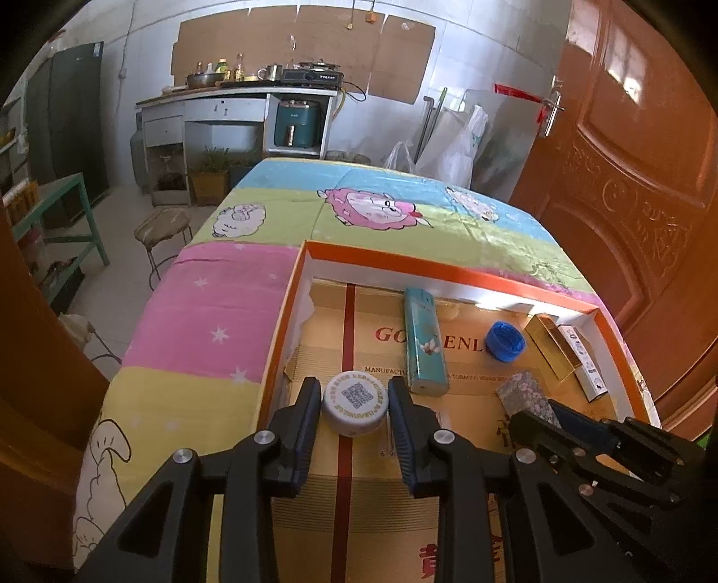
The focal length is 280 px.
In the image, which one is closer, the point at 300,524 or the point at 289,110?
the point at 300,524

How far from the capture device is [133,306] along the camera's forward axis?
880 mm

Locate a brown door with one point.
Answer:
(628,180)

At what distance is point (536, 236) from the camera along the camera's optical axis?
38.5 centimetres

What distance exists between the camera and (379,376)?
0.485 ft

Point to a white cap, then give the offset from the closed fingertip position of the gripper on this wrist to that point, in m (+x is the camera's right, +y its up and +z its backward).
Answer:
[355,402], offset (0.000, -0.005, 0.011)

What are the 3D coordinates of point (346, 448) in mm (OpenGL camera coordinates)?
(-5, -61, -115)

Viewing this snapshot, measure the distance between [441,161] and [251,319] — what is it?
131.0 centimetres

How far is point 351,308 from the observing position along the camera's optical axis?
185 mm

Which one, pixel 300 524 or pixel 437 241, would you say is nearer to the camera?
pixel 300 524

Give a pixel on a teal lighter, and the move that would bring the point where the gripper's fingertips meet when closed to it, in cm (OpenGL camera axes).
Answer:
(424,342), offset (4.0, 1.8, -2.7)

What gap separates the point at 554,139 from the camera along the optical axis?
1.874 ft

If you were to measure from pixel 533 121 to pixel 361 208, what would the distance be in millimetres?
1194

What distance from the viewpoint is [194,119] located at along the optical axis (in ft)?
3.37

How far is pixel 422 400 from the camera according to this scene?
142mm

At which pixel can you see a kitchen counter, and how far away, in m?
[234, 92], 0.935 m

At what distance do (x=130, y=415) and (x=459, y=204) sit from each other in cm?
44.5

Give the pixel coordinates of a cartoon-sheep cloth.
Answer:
(202, 314)

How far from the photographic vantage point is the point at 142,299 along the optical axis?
910mm

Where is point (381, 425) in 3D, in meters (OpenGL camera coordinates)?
(0.012, -0.054, -0.125)

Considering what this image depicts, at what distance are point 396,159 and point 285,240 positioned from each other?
1009 mm

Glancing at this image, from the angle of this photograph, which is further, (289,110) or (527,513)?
(289,110)
